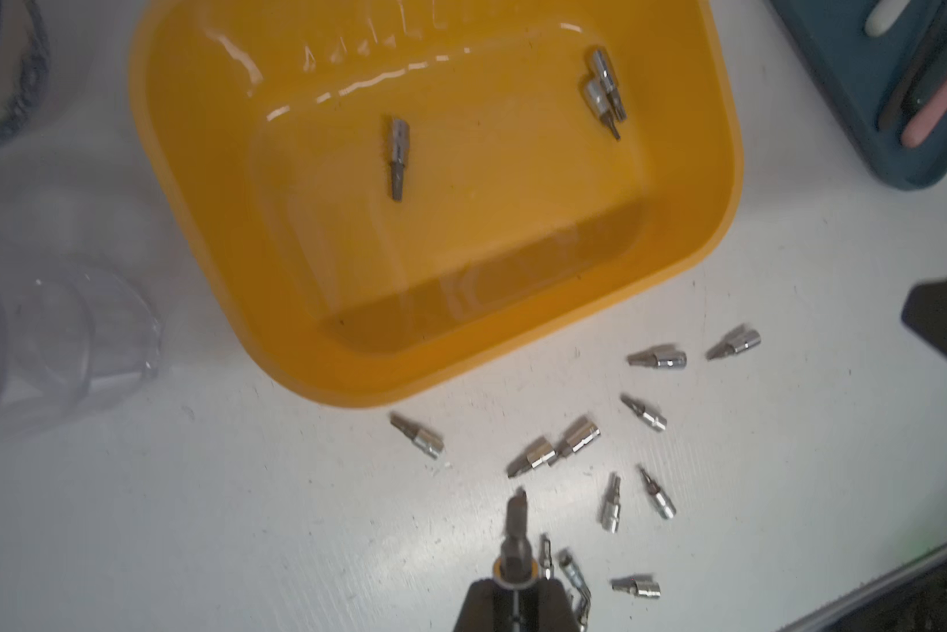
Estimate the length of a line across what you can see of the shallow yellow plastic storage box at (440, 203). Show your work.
Actual size ≈ 25.6 cm
Edges: (170, 203), (737, 203)
Size in pixels = 737 - 170 = 567 px
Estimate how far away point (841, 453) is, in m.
0.309
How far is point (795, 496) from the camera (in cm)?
30.2
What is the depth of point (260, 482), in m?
0.221
